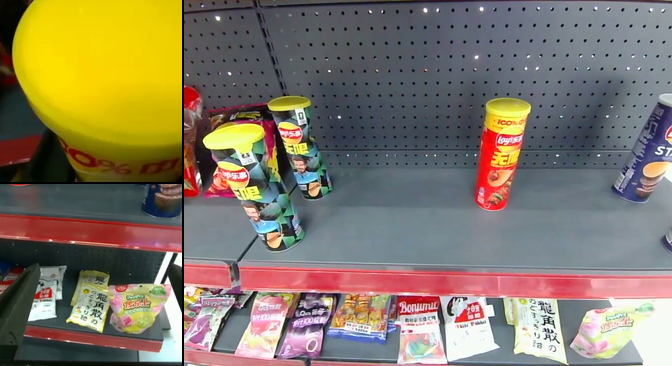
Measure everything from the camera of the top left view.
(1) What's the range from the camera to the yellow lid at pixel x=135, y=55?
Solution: About 61 millimeters from the camera.
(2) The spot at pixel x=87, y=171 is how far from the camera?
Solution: 72 millimeters from the camera.
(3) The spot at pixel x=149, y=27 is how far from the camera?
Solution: 64 millimeters or so.
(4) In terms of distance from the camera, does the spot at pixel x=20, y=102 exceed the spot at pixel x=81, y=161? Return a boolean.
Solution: true
